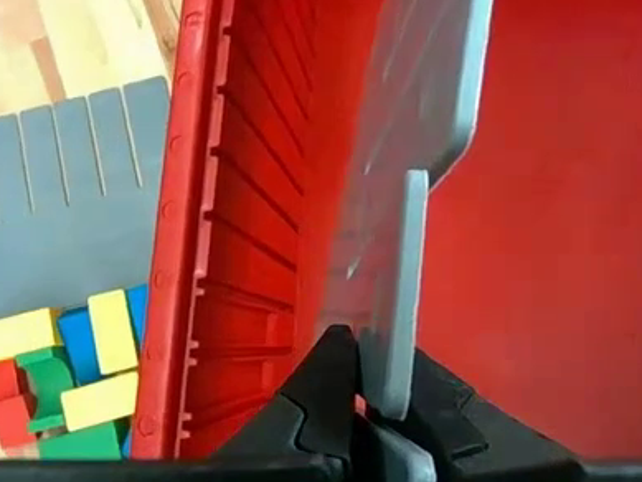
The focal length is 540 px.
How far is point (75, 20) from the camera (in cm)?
49.1
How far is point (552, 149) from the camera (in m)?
0.37
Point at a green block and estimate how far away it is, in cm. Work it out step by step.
Pixel: (91, 443)
Edges: (40, 441), (118, 441)
Apparent size = 118 − 40 = 78 px
True size ≈ 6.1 cm
Depth = focal length × true size / apparent size = 540 × 6.1 / 78 = 42.2 cm
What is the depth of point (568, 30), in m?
0.38
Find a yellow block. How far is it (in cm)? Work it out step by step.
Pixel: (101, 401)
Edges: (96, 381), (108, 420)
Apparent size = √((108 − 96)² + (420 − 381)²) = 41 px
True size ≈ 3.1 cm
Depth = focal length × true size / apparent size = 540 × 3.1 / 41 = 40.8 cm
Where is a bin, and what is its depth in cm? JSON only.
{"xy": [634, 302], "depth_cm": 35.5}
